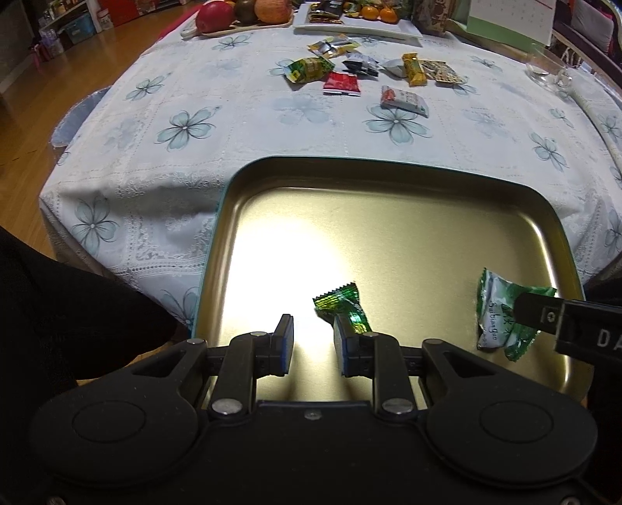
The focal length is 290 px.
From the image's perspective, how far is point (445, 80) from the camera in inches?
13.68

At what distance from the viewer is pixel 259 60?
380 mm

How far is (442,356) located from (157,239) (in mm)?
314

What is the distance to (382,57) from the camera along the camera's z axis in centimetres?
38.7

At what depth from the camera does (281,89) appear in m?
0.34

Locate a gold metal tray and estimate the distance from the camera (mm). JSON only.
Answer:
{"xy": [388, 210], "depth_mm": 240}

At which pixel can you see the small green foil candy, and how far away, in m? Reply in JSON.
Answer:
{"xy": [342, 305], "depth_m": 0.194}

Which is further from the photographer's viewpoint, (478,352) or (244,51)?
(244,51)

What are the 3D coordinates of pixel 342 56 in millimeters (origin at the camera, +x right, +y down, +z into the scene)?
(45, -317, 386)

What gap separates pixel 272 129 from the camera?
29.7 cm

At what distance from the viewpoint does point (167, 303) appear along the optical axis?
28.0cm

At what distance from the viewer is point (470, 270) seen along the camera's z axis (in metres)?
0.22

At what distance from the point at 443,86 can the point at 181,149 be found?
14.87 inches

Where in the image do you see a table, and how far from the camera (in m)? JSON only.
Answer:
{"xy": [217, 127], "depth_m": 0.301}

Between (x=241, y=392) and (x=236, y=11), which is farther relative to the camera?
(x=236, y=11)

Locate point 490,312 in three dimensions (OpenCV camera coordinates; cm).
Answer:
(13.1, 4.4, 18.5)

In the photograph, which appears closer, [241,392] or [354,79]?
[241,392]

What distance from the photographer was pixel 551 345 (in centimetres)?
18.2

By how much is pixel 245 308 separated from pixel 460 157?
0.891 ft

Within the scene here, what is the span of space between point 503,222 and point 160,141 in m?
0.39
